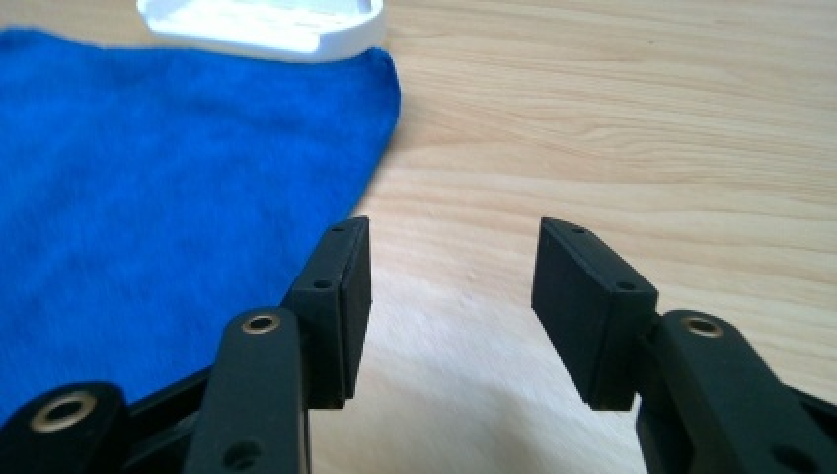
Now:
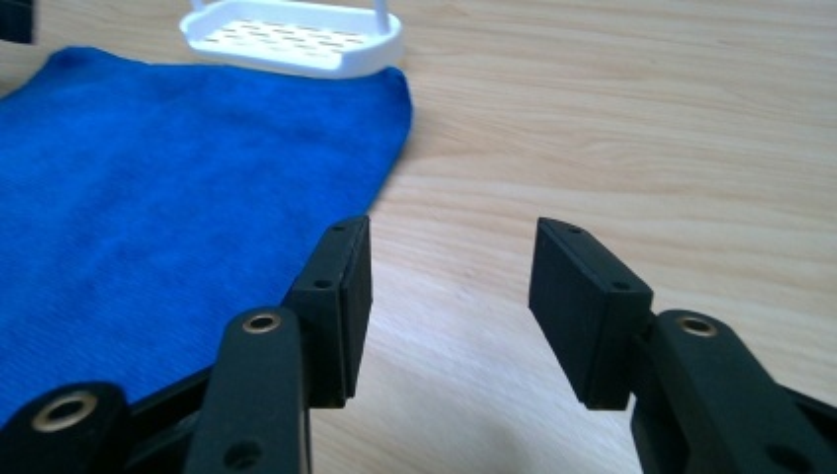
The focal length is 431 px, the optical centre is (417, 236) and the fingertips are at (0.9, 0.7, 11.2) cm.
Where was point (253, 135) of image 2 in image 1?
[223, 126]
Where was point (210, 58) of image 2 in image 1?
[172, 40]
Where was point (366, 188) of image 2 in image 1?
[352, 183]
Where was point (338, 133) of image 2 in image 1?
[319, 123]
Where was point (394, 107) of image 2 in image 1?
[380, 93]
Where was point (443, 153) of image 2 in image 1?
[434, 142]
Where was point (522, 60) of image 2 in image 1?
[513, 42]
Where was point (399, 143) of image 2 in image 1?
[387, 132]
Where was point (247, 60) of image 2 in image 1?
[214, 42]
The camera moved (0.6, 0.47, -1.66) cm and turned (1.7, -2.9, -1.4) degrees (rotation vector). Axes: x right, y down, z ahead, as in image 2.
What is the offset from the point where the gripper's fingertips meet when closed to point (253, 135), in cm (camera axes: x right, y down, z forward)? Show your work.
Same point in image 1: (223, 126)
Lens distortion: small
Without the rotation = (223, 126) rotated by (-1.7, 2.9, 1.4) degrees = (252, 137)
Parallax in y = 137 − 135 = 2 px, too small to triangulate
Estimated depth ≈ 23.7 cm
Right of the camera = (x − centre x) × depth ÷ focal length = (253 − 417) × 23.7 ÷ 431 = -9.0 cm
Down from the camera = (y − centre y) × depth ÷ focal length = (135 − 236) × 23.7 ÷ 431 = -5.6 cm
From the fingertips = (right, down, depth) − fingertips = (-9.0, -5.6, 23.7) − (0.9, 0.7, 11.2) = (-9.9, -6.3, 12.5) cm
If I closed now, would that point be between the fingertips? no
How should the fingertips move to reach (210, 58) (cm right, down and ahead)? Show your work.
Same point in image 1: (172, 40)
Lens distortion: small
Without the rotation = (172, 40) rotated by (-1.7, 2.9, 1.4) degrees = (207, 55)
Parallax in x = 207 − 210 = -3 px, too small to triangulate
Estimated depth ≈ 29.3 cm
Right of the camera ≈ -14.3 cm
Down from the camera ≈ -12.3 cm
From the fingertips = (right, down, depth) − fingertips = (-14.3, -12.3, 29.3) − (0.9, 0.7, 11.2) = (-15.2, -13.0, 18.1) cm
If I closed now, would that point be between the fingertips? no
